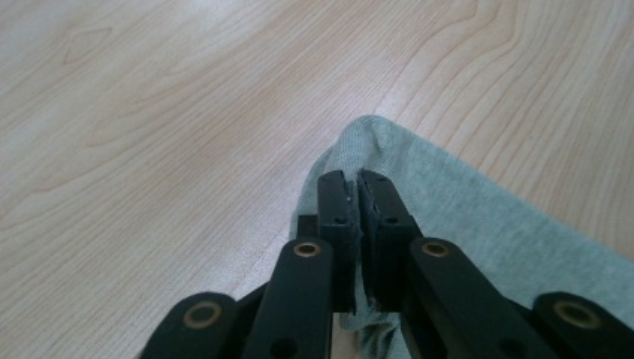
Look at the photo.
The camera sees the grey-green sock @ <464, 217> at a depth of 5 inches.
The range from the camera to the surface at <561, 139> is 6 inches.
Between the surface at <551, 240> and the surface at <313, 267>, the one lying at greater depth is the surface at <551, 240>.
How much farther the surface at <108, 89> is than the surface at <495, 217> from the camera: 2 inches.
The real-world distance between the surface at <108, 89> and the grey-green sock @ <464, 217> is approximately 7 inches.
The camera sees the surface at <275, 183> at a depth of 6 inches.
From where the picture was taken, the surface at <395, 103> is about 7 inches away.
